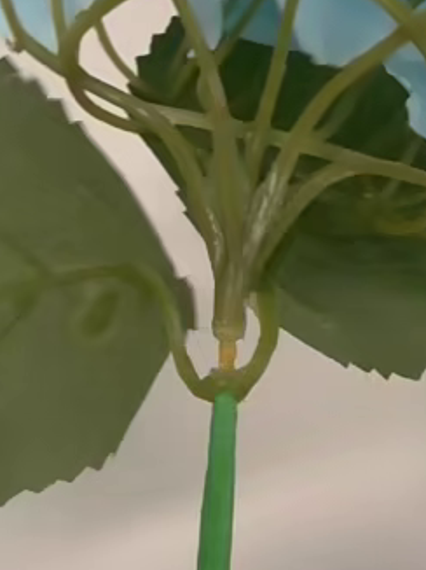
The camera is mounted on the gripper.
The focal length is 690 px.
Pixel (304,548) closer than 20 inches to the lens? yes
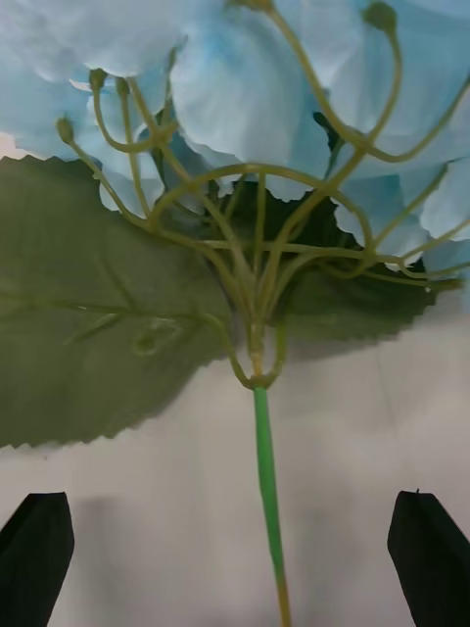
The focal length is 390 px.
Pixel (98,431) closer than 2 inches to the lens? no
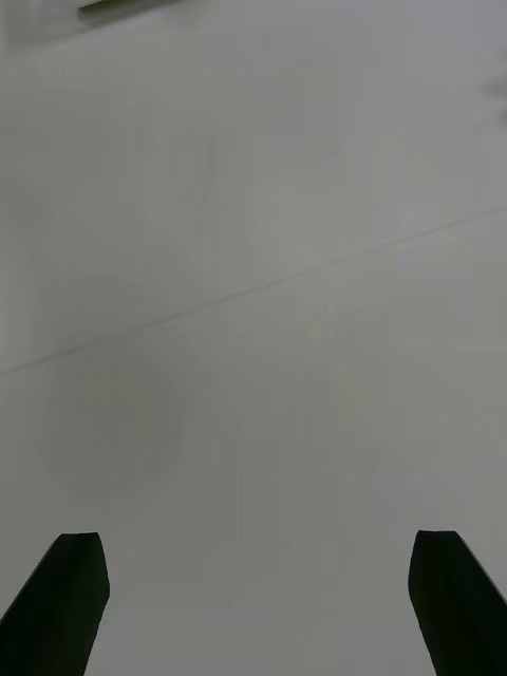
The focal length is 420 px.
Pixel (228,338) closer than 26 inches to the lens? yes
